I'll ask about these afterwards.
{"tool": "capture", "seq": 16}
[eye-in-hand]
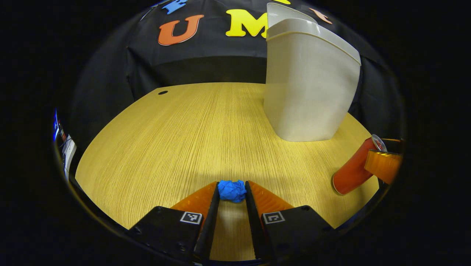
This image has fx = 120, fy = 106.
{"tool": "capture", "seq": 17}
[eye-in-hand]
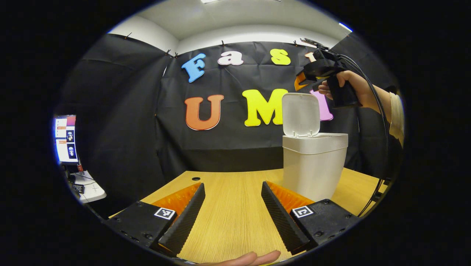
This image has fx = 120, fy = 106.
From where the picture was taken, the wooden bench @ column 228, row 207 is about 33.9 cm away.
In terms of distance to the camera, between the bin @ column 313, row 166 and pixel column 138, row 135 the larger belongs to pixel column 138, row 135.
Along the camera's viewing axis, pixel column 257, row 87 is 75.6 cm out.
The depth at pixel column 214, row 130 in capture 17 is 76.4 cm.
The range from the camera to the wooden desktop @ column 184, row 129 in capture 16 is 23.6 cm.
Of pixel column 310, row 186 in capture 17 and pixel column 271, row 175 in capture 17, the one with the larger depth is pixel column 271, row 175 in capture 17.
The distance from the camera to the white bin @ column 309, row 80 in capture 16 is 13.4 cm.
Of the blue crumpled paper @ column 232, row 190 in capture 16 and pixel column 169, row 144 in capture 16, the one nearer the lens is the blue crumpled paper @ column 232, row 190 in capture 16.
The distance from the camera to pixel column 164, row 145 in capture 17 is 77.7 cm.
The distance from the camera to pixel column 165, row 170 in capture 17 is 77.4 cm.
